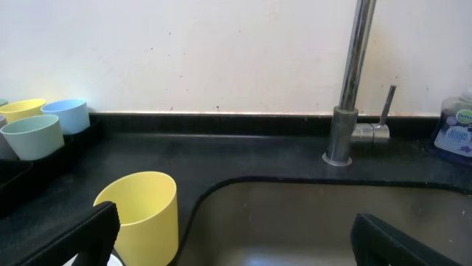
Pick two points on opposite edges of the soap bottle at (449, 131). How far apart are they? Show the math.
True size ≈ 11.0 cm
Edge pixels: (449, 97), (449, 159)
Size in the image = 159 - 97 = 62 px
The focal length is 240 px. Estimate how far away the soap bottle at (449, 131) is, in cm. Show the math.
Depth = focal length * true size / size in the image = 240 * 11.0 / 62 = 42.6 cm
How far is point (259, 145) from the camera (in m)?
0.48
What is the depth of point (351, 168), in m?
0.40
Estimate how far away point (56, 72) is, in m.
0.50
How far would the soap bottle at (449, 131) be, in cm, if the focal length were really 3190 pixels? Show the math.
Depth = focal length * true size / size in the image = 3190 * 11.0 / 62 = 566.0 cm
